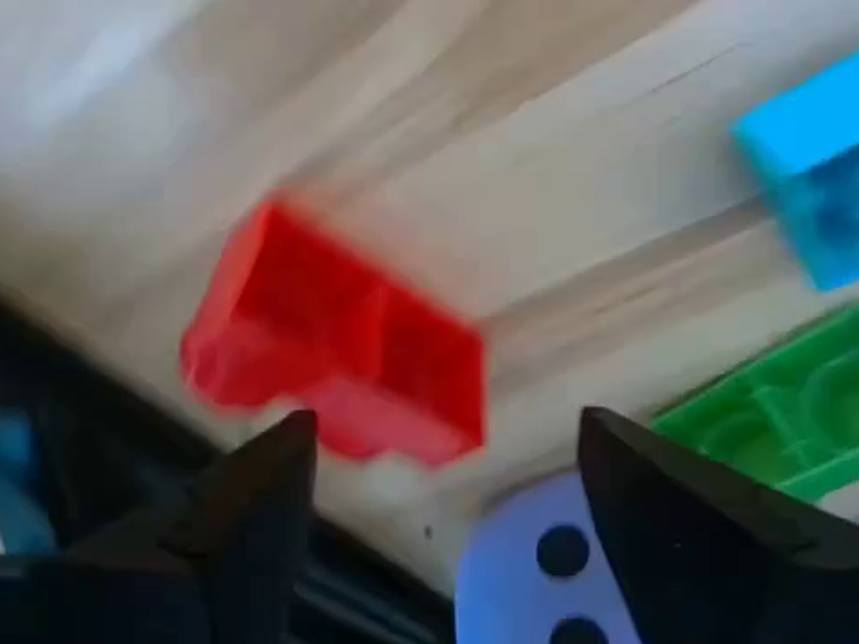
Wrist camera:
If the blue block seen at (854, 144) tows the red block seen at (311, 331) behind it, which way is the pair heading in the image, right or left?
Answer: Right.
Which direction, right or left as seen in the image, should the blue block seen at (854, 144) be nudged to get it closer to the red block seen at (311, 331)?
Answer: Left.
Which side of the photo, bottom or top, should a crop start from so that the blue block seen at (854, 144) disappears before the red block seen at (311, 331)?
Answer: Top.
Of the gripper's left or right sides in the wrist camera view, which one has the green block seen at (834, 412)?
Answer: Right.
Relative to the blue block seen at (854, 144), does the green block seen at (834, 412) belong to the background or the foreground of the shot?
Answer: The background.
